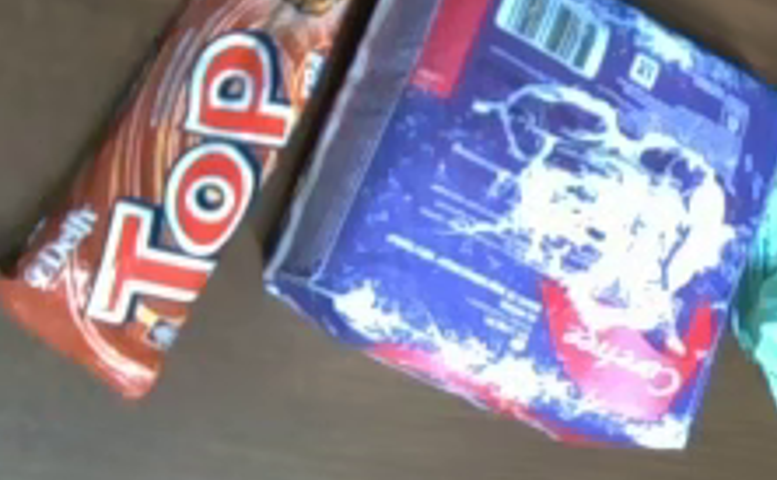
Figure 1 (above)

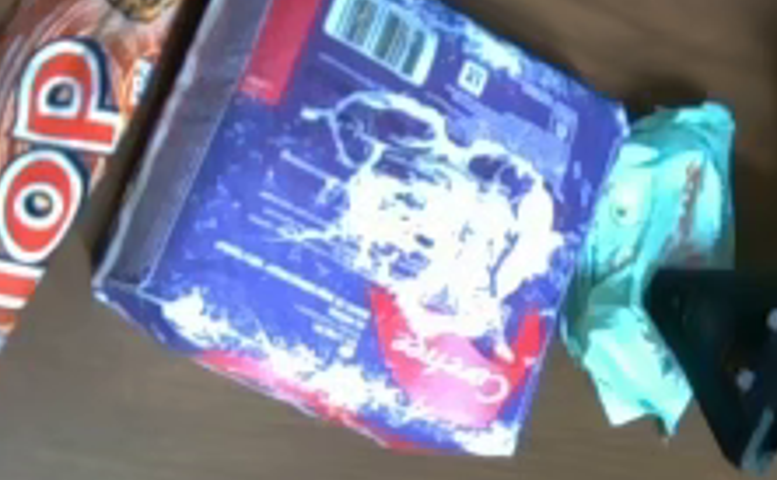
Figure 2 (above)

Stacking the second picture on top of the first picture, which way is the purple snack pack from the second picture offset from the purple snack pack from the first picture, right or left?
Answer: left
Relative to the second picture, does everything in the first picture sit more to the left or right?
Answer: right
